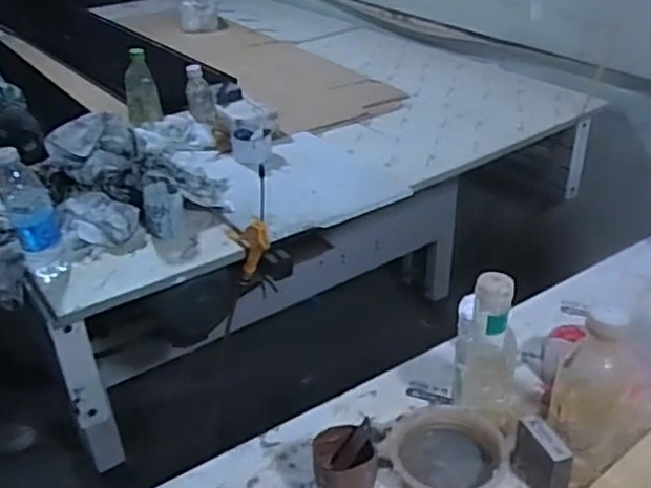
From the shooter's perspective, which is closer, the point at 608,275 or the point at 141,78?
the point at 608,275

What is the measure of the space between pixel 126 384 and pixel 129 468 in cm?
24.5

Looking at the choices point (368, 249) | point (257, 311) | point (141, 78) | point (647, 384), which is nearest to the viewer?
point (647, 384)

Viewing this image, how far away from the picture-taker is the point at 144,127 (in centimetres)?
148.8

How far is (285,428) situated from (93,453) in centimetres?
106.3

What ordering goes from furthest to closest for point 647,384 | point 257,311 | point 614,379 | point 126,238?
point 257,311, point 126,238, point 647,384, point 614,379

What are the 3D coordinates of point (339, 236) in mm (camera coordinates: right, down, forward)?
(40, -21, 1869)

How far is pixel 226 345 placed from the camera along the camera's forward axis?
1.797 meters

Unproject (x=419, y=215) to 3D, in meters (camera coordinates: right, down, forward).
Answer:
(0.296, -0.090, 2.109)

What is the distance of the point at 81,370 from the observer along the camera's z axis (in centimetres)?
111.8

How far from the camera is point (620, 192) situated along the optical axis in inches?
69.02

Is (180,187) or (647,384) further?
(180,187)

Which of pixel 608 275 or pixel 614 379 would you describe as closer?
pixel 614 379

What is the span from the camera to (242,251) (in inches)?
46.15

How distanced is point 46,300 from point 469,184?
1474 mm

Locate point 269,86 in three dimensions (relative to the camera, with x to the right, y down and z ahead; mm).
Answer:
(-167, -470, 2010)

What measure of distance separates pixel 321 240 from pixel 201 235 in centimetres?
61.7

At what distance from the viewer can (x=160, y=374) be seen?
67.41 inches

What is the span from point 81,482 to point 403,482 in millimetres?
1282

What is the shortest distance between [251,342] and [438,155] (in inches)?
30.75

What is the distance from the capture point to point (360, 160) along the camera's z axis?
1446 millimetres

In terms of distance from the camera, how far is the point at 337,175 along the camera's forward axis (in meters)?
1.375

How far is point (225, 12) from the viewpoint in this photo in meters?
2.508
